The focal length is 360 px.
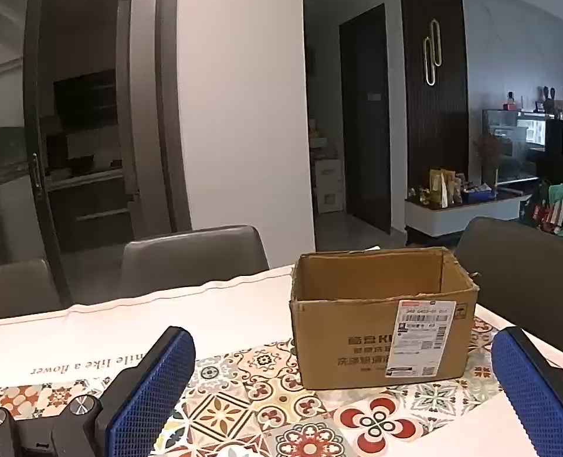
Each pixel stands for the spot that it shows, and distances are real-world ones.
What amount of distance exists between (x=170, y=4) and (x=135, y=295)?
4.108 ft

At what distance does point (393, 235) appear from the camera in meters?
3.139

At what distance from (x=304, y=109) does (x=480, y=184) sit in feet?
6.765

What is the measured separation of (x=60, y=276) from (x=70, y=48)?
265.6 cm

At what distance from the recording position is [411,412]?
40.1cm

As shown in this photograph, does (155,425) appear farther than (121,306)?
No

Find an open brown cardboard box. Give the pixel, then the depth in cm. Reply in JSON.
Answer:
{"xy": [348, 303], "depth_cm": 41.3}

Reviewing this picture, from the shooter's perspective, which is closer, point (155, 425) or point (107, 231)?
point (155, 425)

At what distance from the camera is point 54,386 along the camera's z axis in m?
0.490

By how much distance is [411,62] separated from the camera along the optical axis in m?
2.495

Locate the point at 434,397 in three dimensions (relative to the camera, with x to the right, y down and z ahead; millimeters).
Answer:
(197, 231, 416)

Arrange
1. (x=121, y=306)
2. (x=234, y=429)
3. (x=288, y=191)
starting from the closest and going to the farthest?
(x=234, y=429) → (x=121, y=306) → (x=288, y=191)

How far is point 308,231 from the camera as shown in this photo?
1.804 m

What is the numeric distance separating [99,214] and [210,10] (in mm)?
2518

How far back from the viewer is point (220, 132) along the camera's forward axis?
1.560 m

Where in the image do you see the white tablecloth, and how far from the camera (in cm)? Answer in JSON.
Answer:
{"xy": [242, 415], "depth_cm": 43.9}

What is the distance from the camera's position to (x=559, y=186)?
1.194 metres

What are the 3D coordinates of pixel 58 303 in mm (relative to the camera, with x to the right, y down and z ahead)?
(-580, 187, 784)

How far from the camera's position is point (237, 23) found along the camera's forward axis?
4.700 feet
